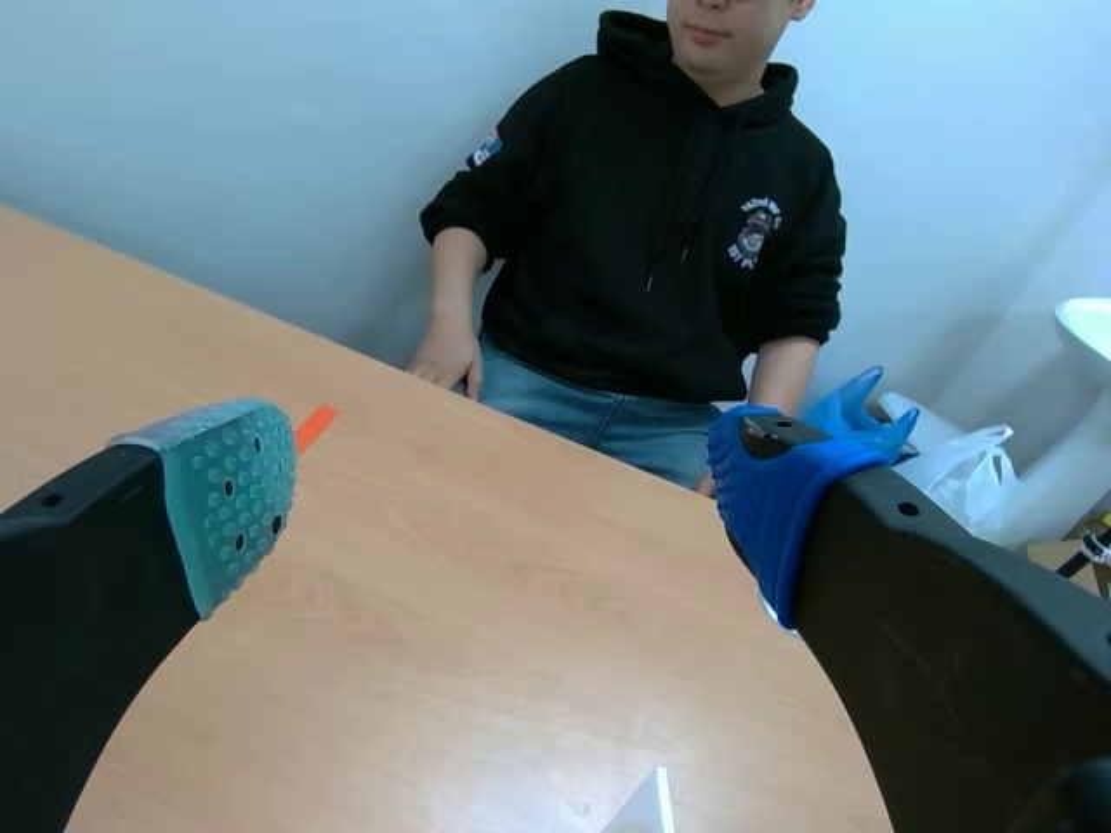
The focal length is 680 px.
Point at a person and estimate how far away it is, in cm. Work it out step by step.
Pixel: (670, 209)
Edges: (490, 136), (838, 281)
Span in pixels = √((838 - 490)² + (281 - 136)²) = 377 px
Actual span ≈ 51.7 cm
Distance = focal length × actual span / span in pixels = 680 × 51.7 / 377 = 93.3 cm
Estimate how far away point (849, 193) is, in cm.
153.7
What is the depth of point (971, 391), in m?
2.167
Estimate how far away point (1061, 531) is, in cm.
186.9
